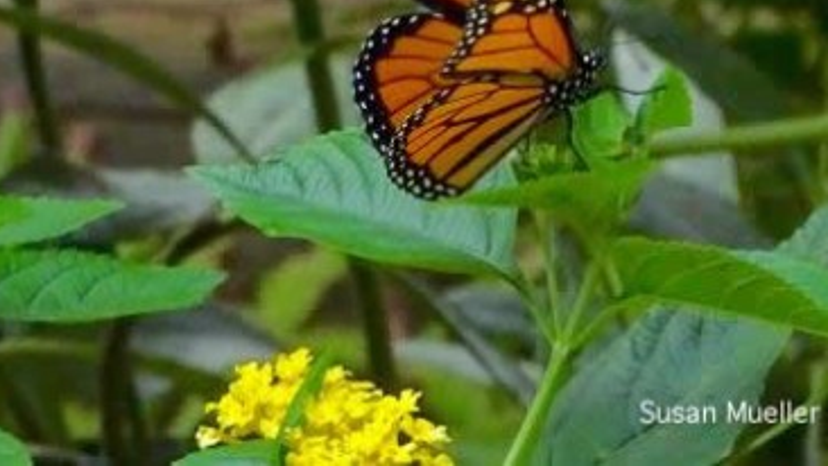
Question: What's the z-distance of the spot at pixel (367, 240) from the camera?
Answer: about 88.8 centimeters

Question: How far does the spot at pixel (415, 121) lie from the point of view of this shot?
Answer: about 92.7 centimeters

Question: Checking: how far is the monarch butterfly from my camera right now?
Answer: about 91.6 centimeters

